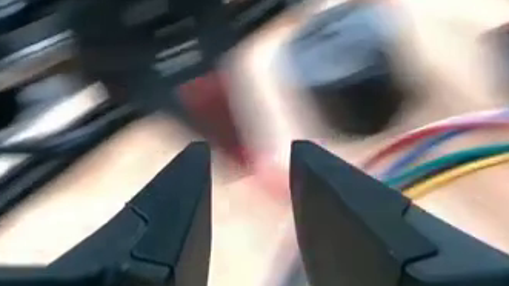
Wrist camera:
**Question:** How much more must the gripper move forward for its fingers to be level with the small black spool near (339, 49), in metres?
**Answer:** 0.296m

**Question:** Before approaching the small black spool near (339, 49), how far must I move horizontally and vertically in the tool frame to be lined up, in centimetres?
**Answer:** right: 10.1cm, down: 6.6cm

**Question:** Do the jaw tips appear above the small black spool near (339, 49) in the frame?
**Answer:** no

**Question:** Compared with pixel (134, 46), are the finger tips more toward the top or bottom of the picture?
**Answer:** bottom

